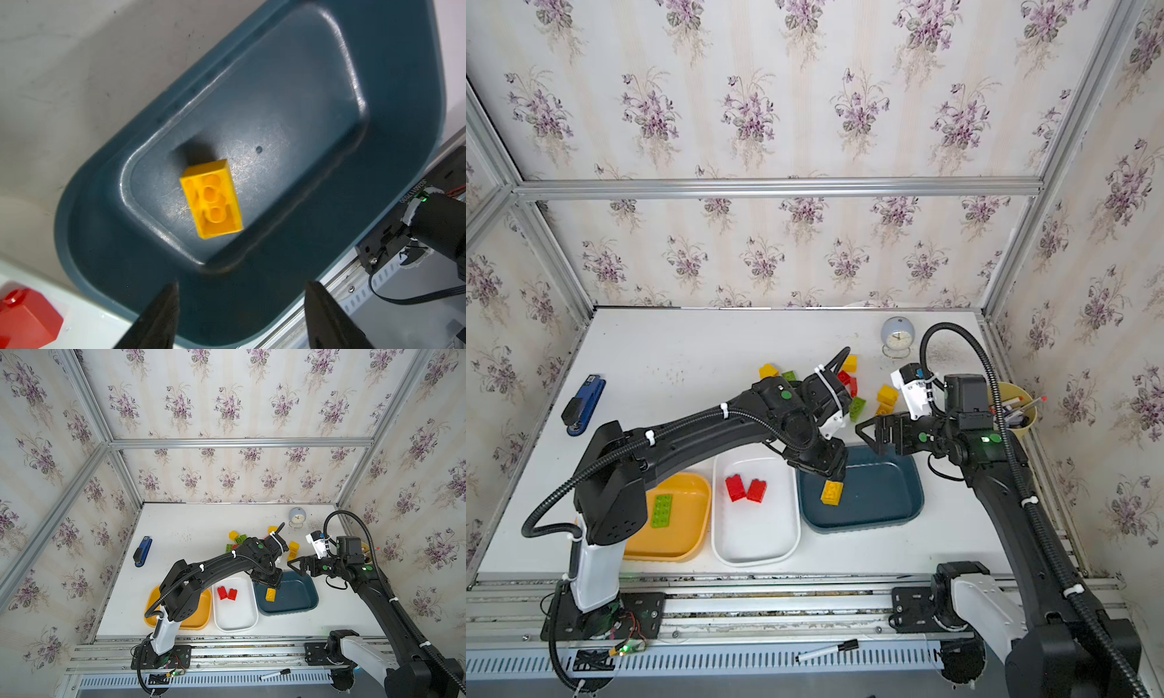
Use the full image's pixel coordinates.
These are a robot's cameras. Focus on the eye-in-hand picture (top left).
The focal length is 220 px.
[INFO] claw tip to the teal tray @ <413, 75> distance: 18.5 cm
